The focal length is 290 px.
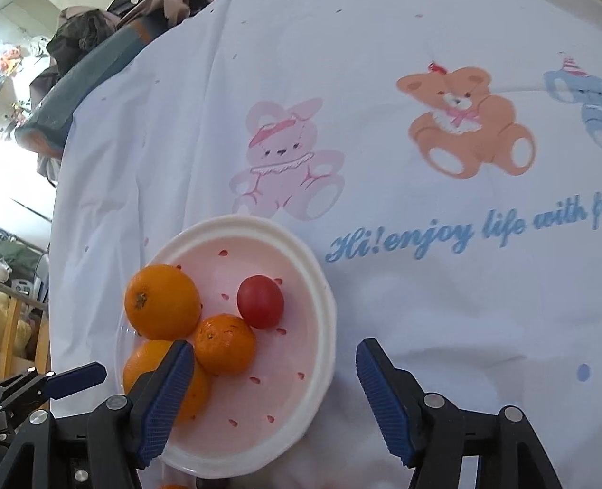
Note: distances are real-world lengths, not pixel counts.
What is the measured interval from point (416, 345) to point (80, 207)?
0.460 m

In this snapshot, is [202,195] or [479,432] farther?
[202,195]

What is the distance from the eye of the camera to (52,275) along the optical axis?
329mm

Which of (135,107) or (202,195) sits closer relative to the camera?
(202,195)

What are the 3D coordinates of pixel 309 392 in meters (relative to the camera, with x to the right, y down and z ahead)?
(0.006, 0.084, 0.152)

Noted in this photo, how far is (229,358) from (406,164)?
182mm

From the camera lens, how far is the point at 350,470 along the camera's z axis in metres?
0.130

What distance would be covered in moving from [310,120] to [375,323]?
19.6 cm

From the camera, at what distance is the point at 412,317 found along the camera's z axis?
0.518 feet

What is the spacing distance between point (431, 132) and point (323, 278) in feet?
0.469

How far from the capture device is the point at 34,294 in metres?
1.421

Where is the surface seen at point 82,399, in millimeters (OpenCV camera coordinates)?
(-228, 160, 210)

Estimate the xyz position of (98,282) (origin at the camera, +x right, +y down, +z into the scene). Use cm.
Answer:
(-23.2, 4.0, 27.7)

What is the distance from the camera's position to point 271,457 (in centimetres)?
13.3

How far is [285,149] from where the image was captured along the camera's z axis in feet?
0.869

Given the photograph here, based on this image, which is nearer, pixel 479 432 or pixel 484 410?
pixel 479 432

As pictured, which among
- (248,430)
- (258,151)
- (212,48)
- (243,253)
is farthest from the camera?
(212,48)

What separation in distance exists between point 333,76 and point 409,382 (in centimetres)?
29.8

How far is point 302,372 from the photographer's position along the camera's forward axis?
0.564 ft

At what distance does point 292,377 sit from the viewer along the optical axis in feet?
0.574

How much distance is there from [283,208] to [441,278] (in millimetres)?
135

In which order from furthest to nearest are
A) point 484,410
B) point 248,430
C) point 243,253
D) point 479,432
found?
point 243,253
point 248,430
point 484,410
point 479,432

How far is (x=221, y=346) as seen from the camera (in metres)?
0.173
